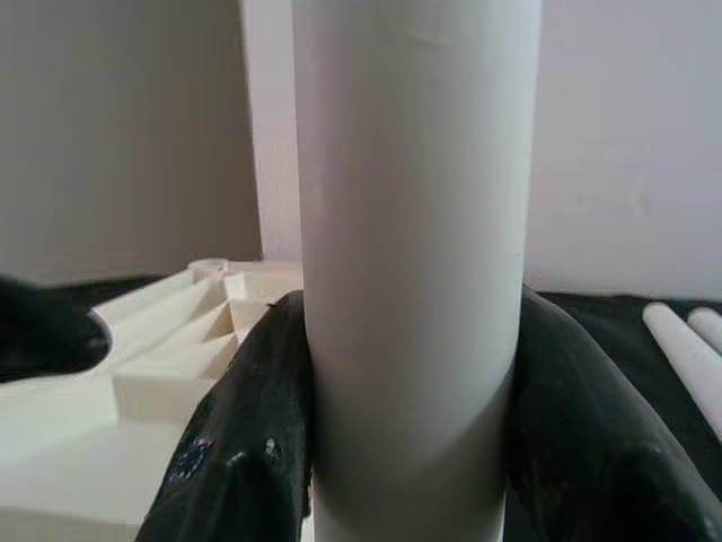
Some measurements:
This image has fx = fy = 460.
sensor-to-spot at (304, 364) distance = 3 in
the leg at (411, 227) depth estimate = 2 in
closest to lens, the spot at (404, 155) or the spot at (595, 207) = the spot at (404, 155)
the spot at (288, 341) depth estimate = 3 in
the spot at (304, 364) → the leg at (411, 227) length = 1 in
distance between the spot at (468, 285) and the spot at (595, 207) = 20 in
